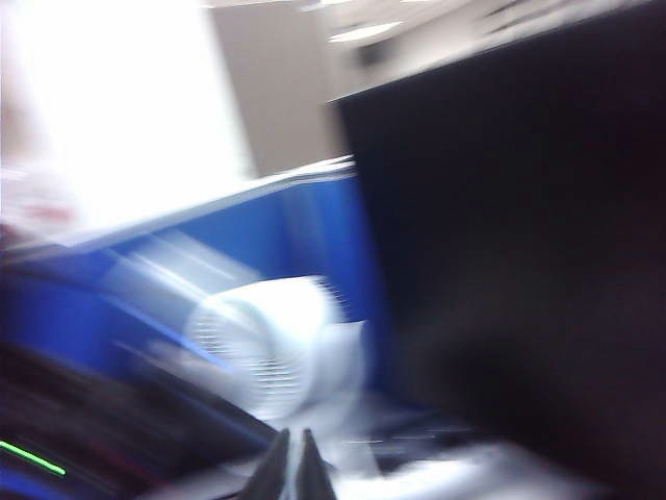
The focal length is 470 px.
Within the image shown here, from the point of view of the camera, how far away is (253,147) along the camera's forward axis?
1.928 meters

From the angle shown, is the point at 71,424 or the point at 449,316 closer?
the point at 71,424

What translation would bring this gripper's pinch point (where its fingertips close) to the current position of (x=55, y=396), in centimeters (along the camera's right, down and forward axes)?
(-12.1, 3.1, 12.2)

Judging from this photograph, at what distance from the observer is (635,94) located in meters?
0.262

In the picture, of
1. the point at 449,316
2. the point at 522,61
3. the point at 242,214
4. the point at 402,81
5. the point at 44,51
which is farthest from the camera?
the point at 44,51

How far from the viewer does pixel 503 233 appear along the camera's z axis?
0.368 meters

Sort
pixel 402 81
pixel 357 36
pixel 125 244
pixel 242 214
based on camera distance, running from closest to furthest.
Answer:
pixel 402 81 < pixel 125 244 < pixel 242 214 < pixel 357 36

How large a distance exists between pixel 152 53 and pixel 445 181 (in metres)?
1.692

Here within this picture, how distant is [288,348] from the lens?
69.1cm

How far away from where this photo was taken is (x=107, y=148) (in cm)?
169.7

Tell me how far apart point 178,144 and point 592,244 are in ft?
5.705

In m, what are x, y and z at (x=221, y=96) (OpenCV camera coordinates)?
(-0.468, -0.603, 1.882)

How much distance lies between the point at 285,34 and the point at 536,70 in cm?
183.0

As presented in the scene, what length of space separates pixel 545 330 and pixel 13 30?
1.862m

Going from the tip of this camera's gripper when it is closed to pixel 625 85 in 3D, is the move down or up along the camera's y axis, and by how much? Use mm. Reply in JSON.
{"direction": "up", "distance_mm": 127}

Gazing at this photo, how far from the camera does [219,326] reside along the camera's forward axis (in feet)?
2.410

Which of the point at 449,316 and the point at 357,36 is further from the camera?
the point at 357,36

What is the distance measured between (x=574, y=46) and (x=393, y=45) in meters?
4.934

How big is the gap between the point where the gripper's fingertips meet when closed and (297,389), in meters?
0.630

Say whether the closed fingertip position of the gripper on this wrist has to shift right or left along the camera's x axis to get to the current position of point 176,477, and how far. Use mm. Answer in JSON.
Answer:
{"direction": "left", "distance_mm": 64}

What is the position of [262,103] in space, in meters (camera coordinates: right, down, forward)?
(-0.309, -0.586, 1.921)

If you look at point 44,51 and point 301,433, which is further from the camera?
point 44,51

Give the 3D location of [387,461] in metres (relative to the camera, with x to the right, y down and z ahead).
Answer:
(0.062, 0.271, 0.604)

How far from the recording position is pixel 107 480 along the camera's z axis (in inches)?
8.24

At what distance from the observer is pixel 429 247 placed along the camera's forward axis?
440mm

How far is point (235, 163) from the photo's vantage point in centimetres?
193.4
